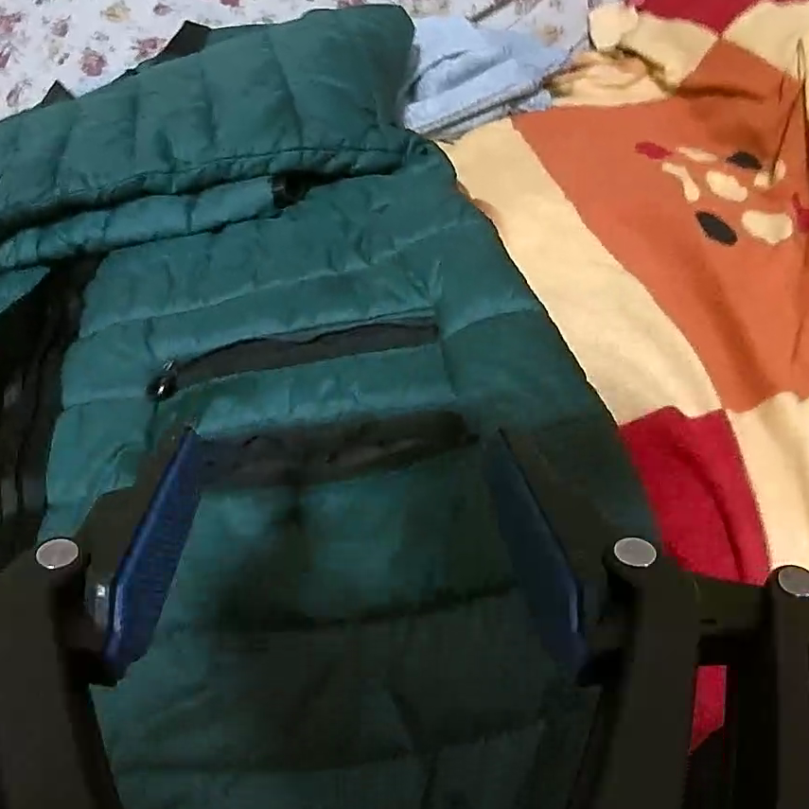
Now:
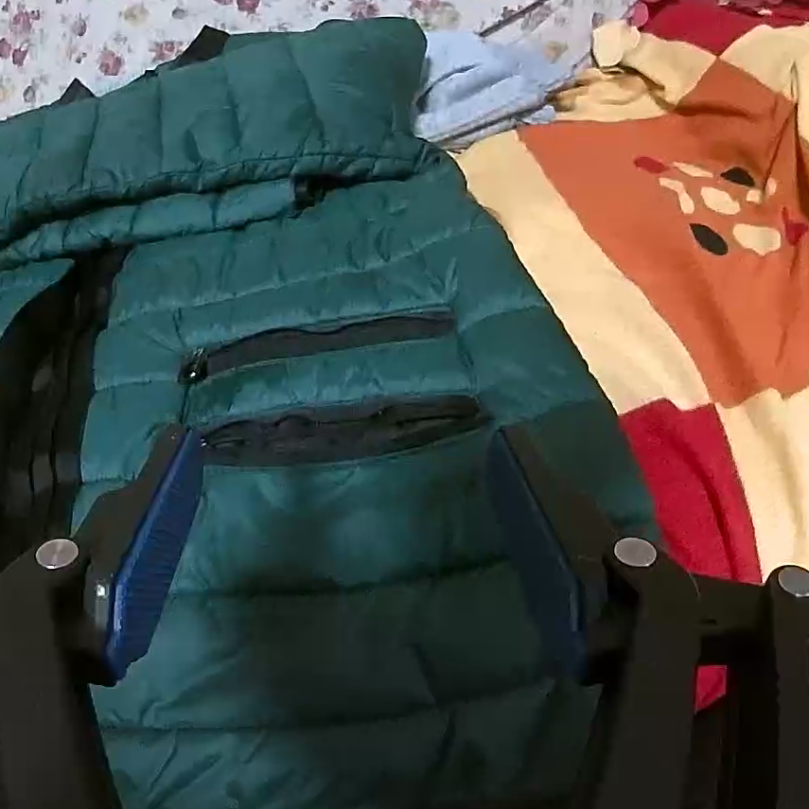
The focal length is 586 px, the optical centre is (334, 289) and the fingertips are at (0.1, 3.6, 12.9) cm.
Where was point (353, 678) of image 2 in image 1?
[330, 720]
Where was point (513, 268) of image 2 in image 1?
[503, 267]
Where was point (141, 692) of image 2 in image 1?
[108, 724]
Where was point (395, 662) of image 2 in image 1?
[376, 705]
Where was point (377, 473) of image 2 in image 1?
[355, 497]
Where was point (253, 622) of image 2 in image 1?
[226, 656]
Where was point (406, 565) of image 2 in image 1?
[386, 600]
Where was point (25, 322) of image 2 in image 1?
out of view
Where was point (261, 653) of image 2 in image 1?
[236, 688]
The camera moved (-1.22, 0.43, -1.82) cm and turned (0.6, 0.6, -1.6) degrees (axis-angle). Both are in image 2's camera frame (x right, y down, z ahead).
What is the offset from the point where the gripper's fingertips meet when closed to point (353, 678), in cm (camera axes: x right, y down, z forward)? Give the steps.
In image 1: (330, 720)
Lens distortion: too large to triangulate
Depth by eye ≈ 14.4 cm
Right of the camera ≈ 0.6 cm
Down from the camera ≈ 11.4 cm
From the fingertips = (right, down, depth) - fingertips = (0.6, 11.4, 14.4) - (0.1, 3.6, 12.9) = (0.5, 7.8, 1.5) cm
If I closed now, would that point be between the fingertips? no
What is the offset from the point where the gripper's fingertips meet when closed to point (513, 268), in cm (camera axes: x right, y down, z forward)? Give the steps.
In image 1: (503, 267)
Lens distortion: too large to triangulate
Depth by eye ≈ 24.1 cm
Right of the camera ≈ 7.6 cm
Down from the camera ≈ -0.9 cm
From the fingertips = (right, down, depth) - fingertips = (7.6, -0.9, 24.1) - (0.1, 3.6, 12.9) = (7.5, -4.5, 11.2) cm
If I closed now, would that point be between the fingertips? no
